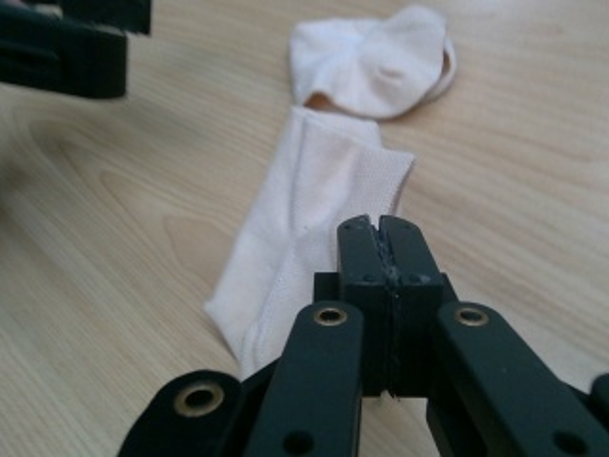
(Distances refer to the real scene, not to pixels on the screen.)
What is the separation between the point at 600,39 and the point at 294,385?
0.861ft

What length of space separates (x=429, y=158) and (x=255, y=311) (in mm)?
106

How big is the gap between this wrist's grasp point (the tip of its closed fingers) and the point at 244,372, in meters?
0.06

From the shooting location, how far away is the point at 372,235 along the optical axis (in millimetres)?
94

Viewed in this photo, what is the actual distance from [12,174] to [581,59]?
1.058 feet

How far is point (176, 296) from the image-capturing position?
17.5 cm

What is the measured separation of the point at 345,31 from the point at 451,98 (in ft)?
0.26

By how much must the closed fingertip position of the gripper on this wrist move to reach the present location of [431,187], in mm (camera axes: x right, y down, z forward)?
(37, -25, 68)

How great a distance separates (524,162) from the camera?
6.93 inches

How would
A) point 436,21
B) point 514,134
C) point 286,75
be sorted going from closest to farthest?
point 514,134 < point 436,21 < point 286,75

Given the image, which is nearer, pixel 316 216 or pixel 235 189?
pixel 316 216

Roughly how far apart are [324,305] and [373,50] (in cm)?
18.8

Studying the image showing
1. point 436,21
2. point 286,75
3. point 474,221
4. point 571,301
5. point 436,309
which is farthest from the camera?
point 286,75

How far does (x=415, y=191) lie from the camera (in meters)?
0.18

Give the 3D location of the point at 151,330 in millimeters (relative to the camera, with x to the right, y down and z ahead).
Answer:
(-60, 40, 168)

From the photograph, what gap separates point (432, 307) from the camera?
0.07 meters

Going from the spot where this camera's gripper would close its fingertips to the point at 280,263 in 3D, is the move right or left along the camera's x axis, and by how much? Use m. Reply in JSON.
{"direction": "left", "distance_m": 0.027}

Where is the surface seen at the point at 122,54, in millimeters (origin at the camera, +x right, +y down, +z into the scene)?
(-62, -59, 146)

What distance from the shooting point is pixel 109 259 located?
19.5cm

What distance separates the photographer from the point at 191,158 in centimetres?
22.5

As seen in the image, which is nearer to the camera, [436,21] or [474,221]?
[474,221]

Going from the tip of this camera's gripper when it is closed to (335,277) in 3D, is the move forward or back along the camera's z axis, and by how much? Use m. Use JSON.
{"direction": "back", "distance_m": 0.024}

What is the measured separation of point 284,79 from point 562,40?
0.16 meters

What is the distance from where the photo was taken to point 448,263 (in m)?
0.16

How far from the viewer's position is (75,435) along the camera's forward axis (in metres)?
0.15

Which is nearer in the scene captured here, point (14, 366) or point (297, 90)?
point (14, 366)

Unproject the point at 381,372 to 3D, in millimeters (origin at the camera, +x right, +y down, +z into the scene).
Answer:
(15, 27, 78)
